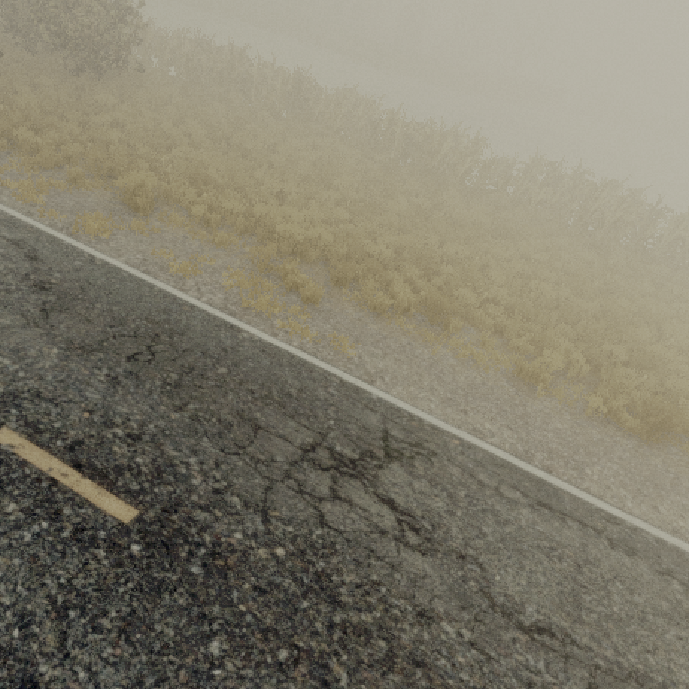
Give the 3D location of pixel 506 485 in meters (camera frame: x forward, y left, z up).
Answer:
(6.25, -2.05, -1.84)

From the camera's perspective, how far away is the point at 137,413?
5315 millimetres

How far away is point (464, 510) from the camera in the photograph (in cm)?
565

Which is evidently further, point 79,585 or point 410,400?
point 410,400

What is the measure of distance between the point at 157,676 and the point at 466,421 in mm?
5310

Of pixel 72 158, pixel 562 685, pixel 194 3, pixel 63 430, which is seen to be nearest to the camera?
pixel 562 685

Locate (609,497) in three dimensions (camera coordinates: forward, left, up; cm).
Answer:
(688, -364, -215)

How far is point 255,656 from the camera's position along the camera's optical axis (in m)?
3.67

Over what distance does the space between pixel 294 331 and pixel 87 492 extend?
4339 mm

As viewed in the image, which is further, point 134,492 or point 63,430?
point 63,430

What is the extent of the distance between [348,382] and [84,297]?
13.5ft

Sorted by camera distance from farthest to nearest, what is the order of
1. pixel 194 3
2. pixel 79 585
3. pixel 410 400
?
pixel 194 3 → pixel 410 400 → pixel 79 585

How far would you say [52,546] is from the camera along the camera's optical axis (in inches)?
152

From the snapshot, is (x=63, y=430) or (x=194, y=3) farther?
(x=194, y=3)

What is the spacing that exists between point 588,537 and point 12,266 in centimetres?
879

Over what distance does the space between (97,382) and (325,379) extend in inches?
121

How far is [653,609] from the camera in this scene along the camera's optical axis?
532 centimetres

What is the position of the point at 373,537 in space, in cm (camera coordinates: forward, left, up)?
(493, -29, -204)

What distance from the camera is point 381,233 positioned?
1238 centimetres

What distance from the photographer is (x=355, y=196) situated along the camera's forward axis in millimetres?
13925

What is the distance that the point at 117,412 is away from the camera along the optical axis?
206 inches

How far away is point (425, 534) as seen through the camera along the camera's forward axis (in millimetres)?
5173
